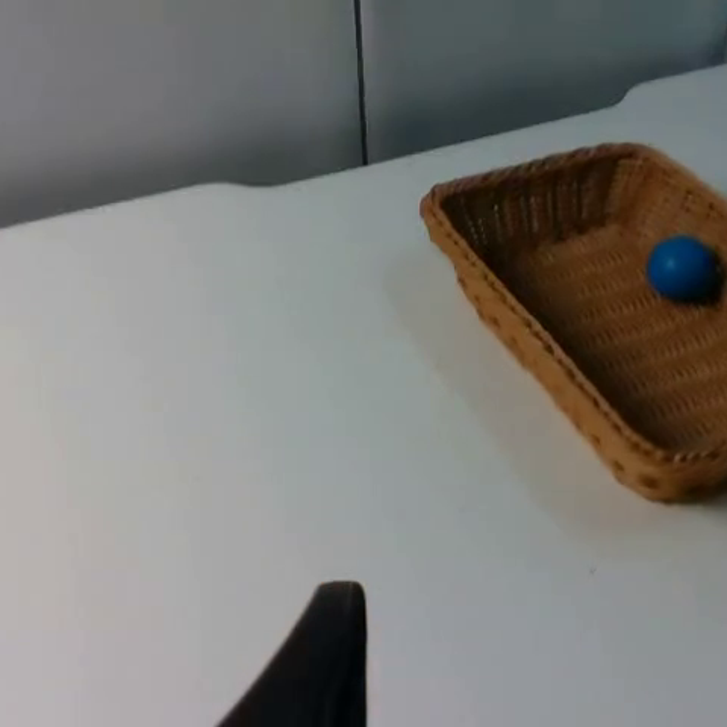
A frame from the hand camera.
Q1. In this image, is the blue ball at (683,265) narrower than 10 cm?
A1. Yep.

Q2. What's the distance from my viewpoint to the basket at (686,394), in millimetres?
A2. 581

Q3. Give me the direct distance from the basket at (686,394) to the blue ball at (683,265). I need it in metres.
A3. 0.099

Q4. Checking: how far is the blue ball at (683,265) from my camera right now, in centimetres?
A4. 62.9

